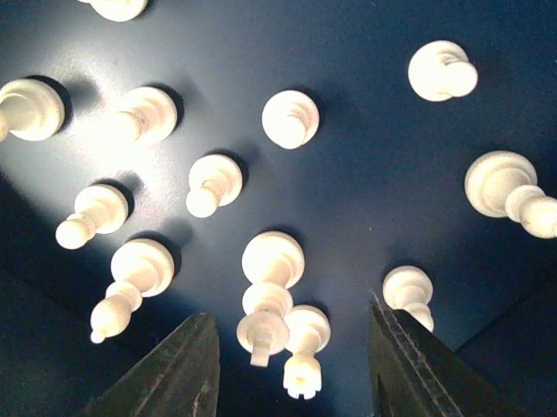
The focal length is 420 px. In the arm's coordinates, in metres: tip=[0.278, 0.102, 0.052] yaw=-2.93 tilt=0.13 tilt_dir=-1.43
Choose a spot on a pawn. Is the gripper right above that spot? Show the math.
Pawn: at (441, 71)
Spot straight below the gripper: (302, 254)
Gap right in the picture ≈ 0.035 m
Gap up in the picture ≈ 0.056 m
Picture right, in the arm's axes = (cos(yaw), sin(yaw)) = (cos(-2.93), sin(-2.93)) = (-0.978, -0.210)
Picture up, in the arm's axes = (-sin(yaw), cos(yaw)) = (0.210, -0.978)
Move = gap right × picture right + gap up × picture up = 0.035 × (-0.978, -0.210) + 0.056 × (0.210, -0.978) = (-0.022, -0.062) m
Target = tip + move = (0.278, 0.102) + (-0.022, -0.062) = (0.256, 0.040) m
Distance to move = √((-0.022)² + (-0.062)²) = 0.066 m
Lined up (within 0.02 m)? 0.066 ≥ 0.02, so no
